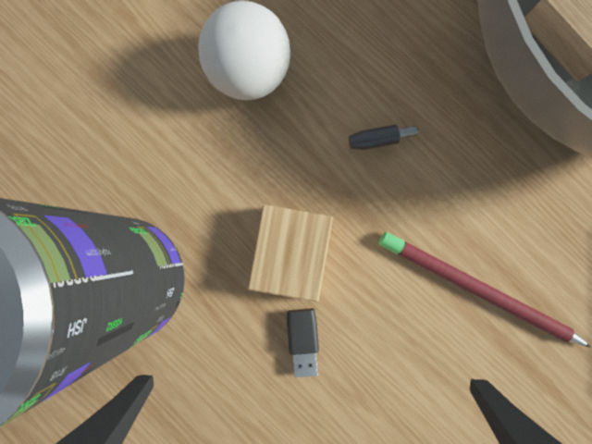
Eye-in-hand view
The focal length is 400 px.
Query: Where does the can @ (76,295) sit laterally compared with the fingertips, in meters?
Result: That's 0.064 m to the left.
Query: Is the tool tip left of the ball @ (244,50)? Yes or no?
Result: No.
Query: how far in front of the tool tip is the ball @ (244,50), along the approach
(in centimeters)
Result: About 8.3 cm along the axis.
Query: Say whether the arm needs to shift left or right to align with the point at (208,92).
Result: Going by the photo, left.
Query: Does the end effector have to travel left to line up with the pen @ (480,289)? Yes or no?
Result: No.
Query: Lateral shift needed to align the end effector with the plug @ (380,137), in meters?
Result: About 0.036 m to the right.
